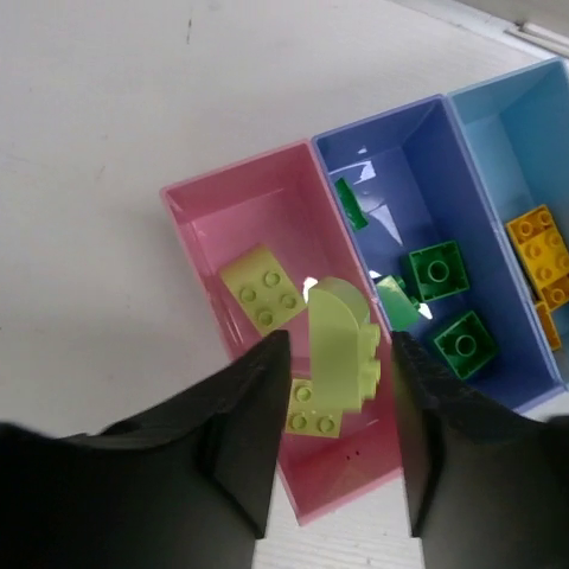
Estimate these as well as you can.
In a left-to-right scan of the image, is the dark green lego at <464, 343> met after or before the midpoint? After
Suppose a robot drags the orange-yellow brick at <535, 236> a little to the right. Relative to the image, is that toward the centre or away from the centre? Away from the centre
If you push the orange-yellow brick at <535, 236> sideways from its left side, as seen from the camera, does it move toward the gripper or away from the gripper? Away from the gripper
